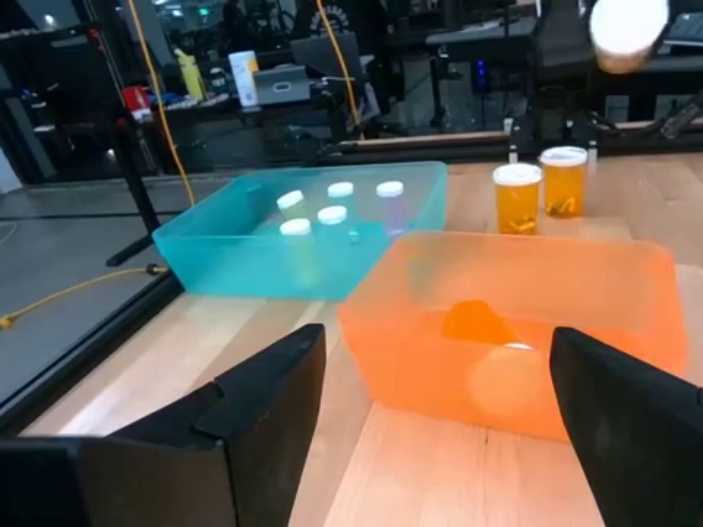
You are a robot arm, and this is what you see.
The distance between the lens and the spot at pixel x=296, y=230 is 0.4m.
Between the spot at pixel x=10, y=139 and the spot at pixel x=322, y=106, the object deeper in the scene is the spot at pixel x=10, y=139.
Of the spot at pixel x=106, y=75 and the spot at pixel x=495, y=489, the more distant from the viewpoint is the spot at pixel x=106, y=75.
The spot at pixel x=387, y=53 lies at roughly 2.8m from the camera.
